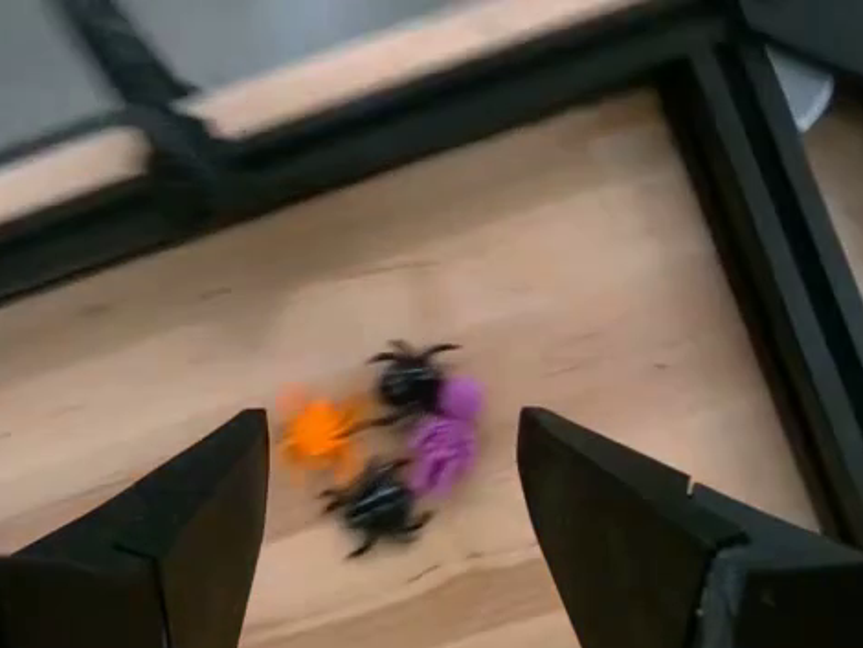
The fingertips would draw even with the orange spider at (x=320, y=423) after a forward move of 2 inches.
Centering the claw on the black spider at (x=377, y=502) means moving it 0 inches left and 2 inches down.
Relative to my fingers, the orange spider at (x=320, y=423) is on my left.
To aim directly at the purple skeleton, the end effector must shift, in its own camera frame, down.
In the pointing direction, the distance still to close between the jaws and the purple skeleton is 2 inches.
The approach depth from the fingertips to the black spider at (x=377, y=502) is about 2 inches.
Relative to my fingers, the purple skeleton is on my right.
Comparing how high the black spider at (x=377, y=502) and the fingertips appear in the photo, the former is lower.
